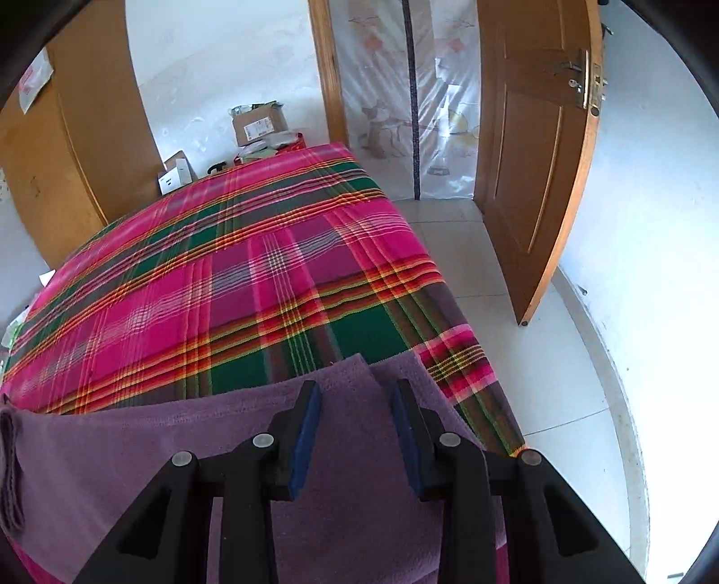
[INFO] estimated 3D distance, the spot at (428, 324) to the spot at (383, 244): 3.2 in
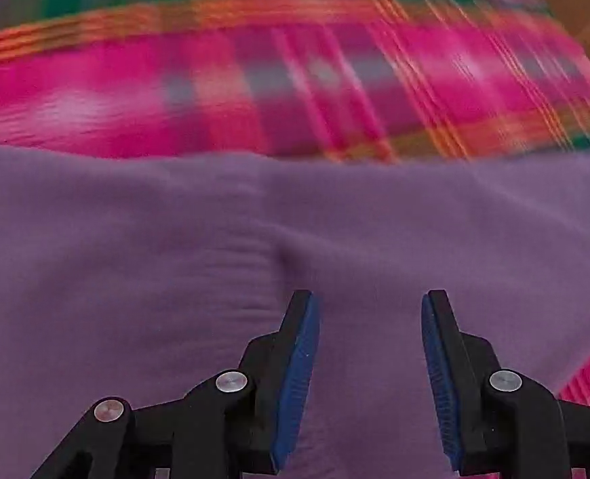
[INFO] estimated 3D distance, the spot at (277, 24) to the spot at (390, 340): 8.4 in
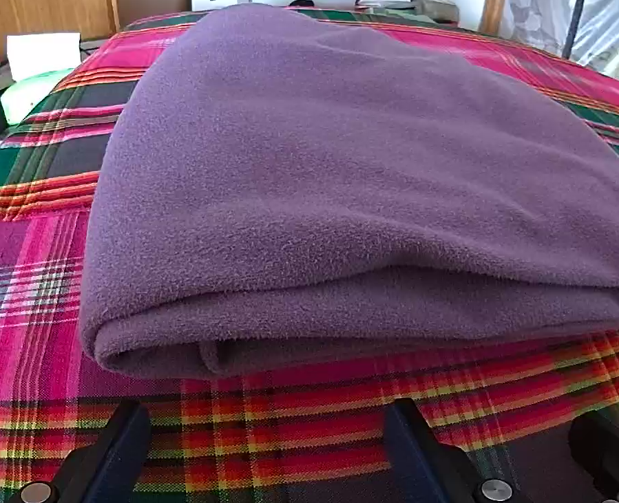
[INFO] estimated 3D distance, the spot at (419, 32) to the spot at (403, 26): 0.9 in
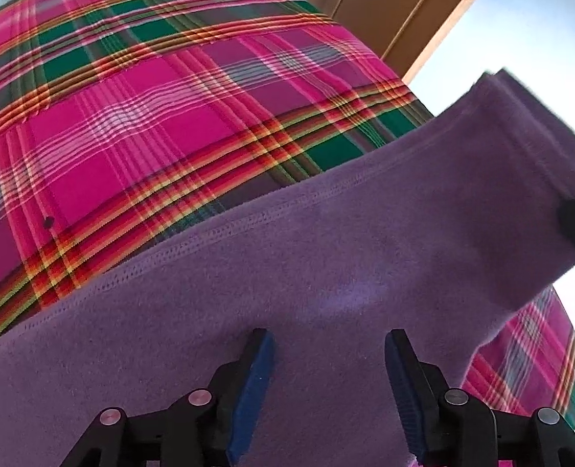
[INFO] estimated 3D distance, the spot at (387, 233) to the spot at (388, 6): 44.5 in
